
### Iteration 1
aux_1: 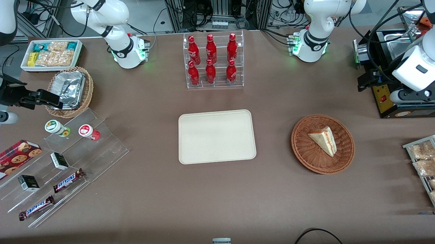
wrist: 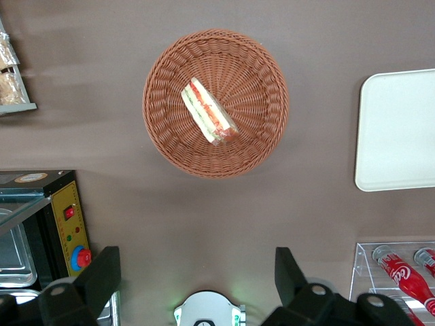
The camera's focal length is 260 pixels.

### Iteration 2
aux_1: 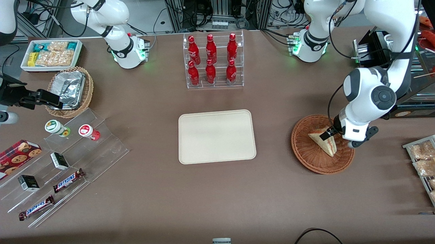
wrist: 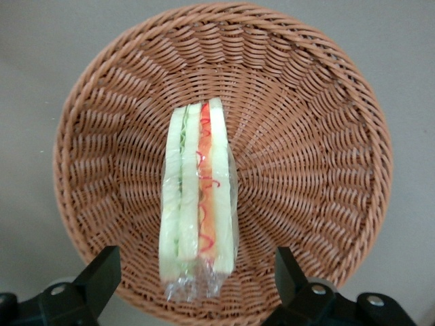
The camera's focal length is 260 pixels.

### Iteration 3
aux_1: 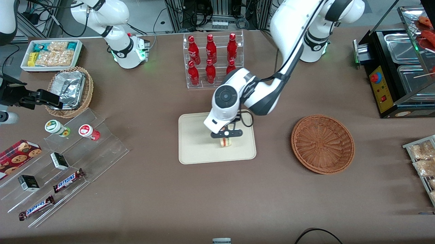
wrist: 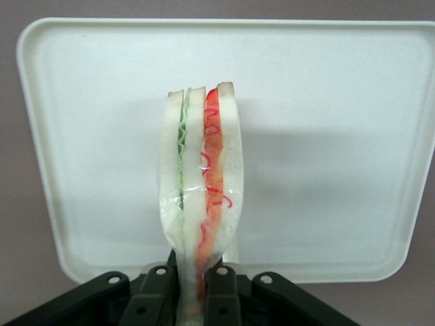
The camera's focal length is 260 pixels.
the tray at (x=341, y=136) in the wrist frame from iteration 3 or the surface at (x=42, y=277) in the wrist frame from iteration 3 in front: tray at (x=341, y=136) in the wrist frame from iteration 3
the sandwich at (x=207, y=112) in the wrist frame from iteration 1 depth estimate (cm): 48.8
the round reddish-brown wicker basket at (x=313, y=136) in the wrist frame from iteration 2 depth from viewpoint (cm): 26.0
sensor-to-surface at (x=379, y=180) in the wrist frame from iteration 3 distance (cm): 27.3
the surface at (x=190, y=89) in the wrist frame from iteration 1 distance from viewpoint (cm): 52.8
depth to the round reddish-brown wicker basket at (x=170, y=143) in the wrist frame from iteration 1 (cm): 57.6
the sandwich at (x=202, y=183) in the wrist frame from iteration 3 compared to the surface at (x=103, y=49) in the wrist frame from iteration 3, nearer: sandwich at (x=202, y=183) in the wrist frame from iteration 3
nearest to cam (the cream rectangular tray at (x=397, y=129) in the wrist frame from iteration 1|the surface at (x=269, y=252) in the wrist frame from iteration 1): cream rectangular tray at (x=397, y=129) in the wrist frame from iteration 1
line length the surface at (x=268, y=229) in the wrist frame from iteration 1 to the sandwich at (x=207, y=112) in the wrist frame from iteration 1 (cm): 34.7
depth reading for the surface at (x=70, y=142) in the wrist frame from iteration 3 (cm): 25.3
